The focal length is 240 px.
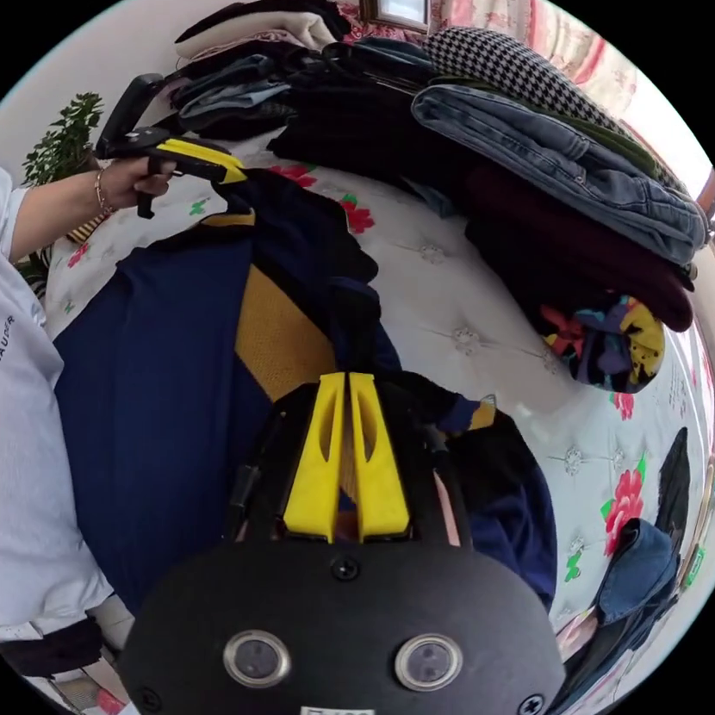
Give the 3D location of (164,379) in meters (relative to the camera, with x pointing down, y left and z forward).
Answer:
(0.017, 0.177, 0.179)

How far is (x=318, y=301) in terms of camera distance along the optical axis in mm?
222

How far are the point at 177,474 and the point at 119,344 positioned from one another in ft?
0.54

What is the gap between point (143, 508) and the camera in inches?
5.29

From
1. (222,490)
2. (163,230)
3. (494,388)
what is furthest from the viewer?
(163,230)

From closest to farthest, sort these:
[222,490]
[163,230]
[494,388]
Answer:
1. [222,490]
2. [494,388]
3. [163,230]

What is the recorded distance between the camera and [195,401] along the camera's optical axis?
17.5cm

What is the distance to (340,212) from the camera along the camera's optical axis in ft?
0.84

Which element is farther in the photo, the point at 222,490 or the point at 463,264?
the point at 463,264

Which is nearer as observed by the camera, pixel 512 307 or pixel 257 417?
pixel 257 417

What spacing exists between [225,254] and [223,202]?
0.468 feet

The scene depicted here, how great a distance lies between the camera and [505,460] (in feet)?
0.53

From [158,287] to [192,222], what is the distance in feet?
0.46

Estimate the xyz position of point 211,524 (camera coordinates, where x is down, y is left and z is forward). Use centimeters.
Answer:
(13.3, 11.6, 14.2)

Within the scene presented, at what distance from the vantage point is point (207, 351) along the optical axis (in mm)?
194

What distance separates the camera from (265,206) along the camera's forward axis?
0.27 m

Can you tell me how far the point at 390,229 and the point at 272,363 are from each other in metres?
0.21

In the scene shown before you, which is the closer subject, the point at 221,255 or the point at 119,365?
the point at 119,365

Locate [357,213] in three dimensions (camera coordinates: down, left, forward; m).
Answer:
(-0.184, -0.004, 0.283)

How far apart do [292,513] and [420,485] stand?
3.9cm

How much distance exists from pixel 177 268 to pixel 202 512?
0.871 feet

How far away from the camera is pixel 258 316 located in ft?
0.71

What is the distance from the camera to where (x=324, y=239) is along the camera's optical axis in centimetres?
23.6
